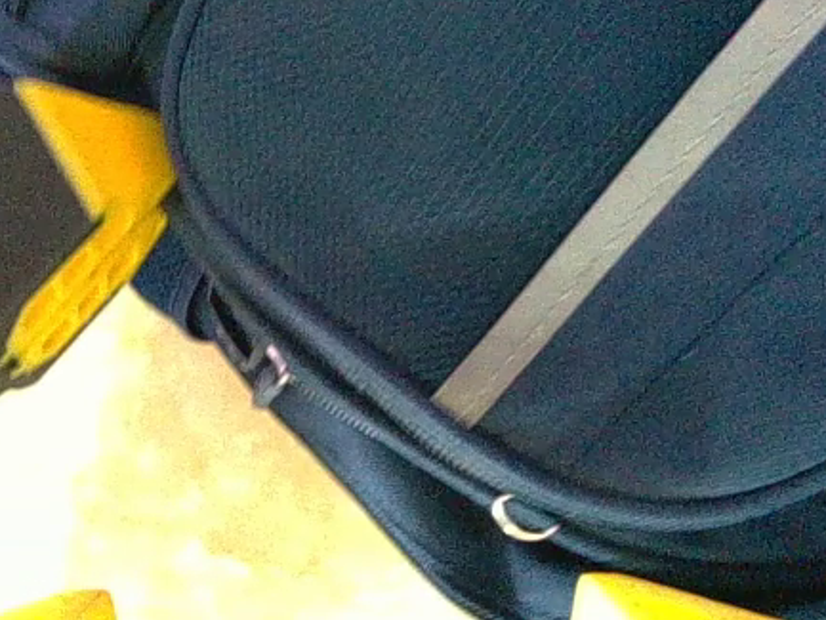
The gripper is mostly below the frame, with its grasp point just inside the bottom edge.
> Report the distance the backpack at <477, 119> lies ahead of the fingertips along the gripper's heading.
Approximately 8.6 cm.
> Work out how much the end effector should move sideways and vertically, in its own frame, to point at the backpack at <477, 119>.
Move the gripper 2.8 cm right and 4.7 cm up.
